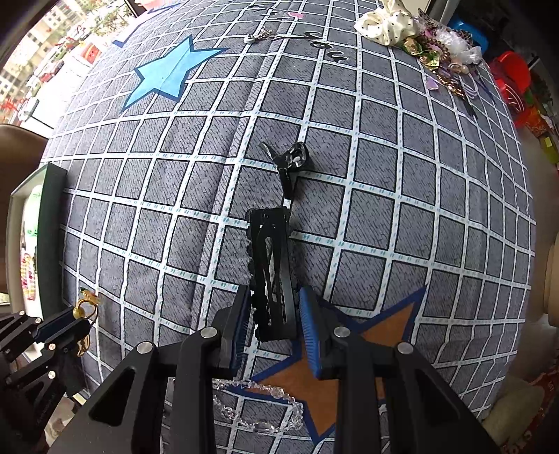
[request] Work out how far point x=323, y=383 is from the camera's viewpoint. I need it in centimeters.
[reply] 13.0 cm, roughly.
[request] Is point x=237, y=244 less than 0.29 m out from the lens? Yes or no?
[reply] yes
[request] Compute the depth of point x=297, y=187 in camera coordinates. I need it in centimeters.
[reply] About 14.3 cm.
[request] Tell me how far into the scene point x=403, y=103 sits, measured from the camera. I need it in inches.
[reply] Roughly 5.6 in from the viewpoint.
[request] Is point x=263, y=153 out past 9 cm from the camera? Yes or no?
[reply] yes
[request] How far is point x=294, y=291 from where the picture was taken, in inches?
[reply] Roughly 4.7 in from the viewpoint.
